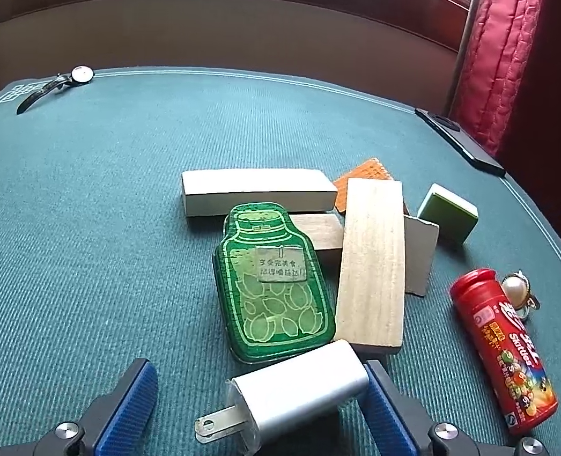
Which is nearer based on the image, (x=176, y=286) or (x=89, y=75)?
(x=176, y=286)

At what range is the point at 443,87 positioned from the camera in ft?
2.062

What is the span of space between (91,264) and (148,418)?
86mm

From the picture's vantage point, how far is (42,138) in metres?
0.238

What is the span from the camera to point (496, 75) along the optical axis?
16.84 inches

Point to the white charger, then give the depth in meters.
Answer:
[297, 397], 0.091 meters

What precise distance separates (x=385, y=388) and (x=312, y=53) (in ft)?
2.107

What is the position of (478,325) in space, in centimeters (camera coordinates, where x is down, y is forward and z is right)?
(4.7, 14.5, 10.5)

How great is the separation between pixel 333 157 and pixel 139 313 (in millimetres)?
206

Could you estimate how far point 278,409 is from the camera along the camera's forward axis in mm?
87

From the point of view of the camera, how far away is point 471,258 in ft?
0.715

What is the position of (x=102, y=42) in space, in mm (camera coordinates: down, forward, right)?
(-397, 525, -347)

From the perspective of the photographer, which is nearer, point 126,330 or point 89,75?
point 126,330

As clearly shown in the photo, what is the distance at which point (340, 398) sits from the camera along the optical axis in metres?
0.096

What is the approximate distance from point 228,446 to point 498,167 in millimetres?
463

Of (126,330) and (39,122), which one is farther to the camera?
(39,122)

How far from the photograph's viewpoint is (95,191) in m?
0.192

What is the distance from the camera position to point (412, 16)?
21.45 inches
